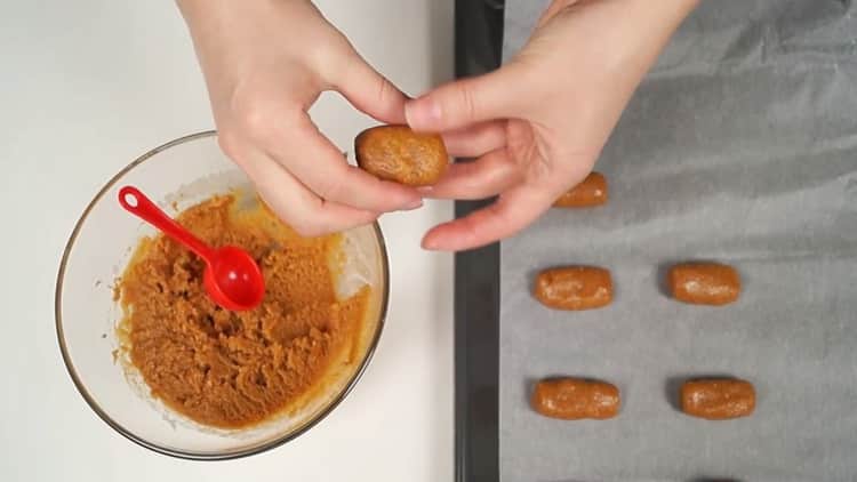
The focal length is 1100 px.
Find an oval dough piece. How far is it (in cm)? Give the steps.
Location: (401, 154)
Endpoints: (354, 145), (448, 163)
Size in pixels = √((448 - 354)² + (163 - 145)²) = 96 px
Physical size ≈ 4.8 cm
Distance = focal length · physical size / size in pixels = 1100 · 4.8 / 96 = 55.0 cm
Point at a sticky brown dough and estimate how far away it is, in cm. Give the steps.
Location: (237, 343)
Endpoints: (122, 329), (365, 306)
Size in pixels = √((365 - 122)² + (329 - 306)²) = 244 px
Physical size ≈ 13.5 cm
Distance = focal length · physical size / size in pixels = 1100 · 13.5 / 244 = 60.9 cm
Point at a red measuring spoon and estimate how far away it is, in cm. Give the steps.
Location: (219, 262)
Endpoints: (121, 189), (261, 302)
Size in pixels = √((261 - 121)² + (302 - 189)²) = 180 px
Physical size ≈ 9.8 cm
Distance = focal length · physical size / size in pixels = 1100 · 9.8 / 180 = 59.9 cm
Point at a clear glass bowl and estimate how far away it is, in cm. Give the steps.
Location: (103, 312)
Endpoints: (75, 225), (325, 415)
Size in pixels = √((325 - 75)² + (415 - 225)²) = 314 px
Physical size ≈ 17.3 cm
Distance = focal length · physical size / size in pixels = 1100 · 17.3 / 314 = 60.6 cm
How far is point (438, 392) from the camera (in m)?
0.639
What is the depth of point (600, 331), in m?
0.649
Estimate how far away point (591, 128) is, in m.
0.550
